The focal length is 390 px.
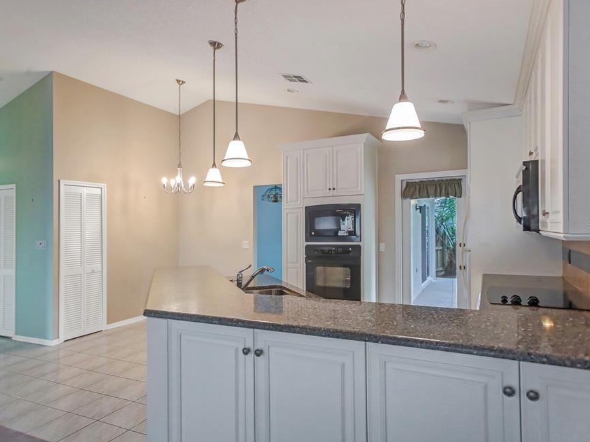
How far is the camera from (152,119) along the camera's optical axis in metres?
5.99

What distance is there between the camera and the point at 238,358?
147 centimetres

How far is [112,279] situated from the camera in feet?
17.3

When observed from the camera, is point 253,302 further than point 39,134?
No

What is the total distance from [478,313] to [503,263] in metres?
1.94

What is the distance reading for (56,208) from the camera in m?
4.52

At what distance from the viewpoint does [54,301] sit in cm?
451

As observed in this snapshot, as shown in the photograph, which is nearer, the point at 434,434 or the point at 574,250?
the point at 434,434

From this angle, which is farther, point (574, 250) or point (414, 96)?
point (414, 96)

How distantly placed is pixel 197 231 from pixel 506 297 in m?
4.90

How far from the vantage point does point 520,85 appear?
2.70m

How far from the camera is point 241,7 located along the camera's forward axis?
8.17 ft

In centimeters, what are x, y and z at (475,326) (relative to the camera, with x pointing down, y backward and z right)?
(35, -132, 59)

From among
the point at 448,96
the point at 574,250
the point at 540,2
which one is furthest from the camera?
the point at 448,96

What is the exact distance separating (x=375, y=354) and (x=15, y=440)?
254 centimetres

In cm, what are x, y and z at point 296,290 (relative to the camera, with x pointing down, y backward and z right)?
(53, -300, 0)

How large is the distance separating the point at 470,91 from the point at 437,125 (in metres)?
1.52

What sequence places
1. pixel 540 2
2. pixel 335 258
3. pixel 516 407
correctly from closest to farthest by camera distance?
pixel 516 407
pixel 540 2
pixel 335 258

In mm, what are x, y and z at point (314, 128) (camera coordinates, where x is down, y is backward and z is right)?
(-1247, -5356, 255)

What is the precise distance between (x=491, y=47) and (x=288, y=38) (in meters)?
1.28

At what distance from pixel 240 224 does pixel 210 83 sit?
2.05 m

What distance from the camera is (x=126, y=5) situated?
2856mm

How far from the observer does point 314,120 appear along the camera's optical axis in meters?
5.36
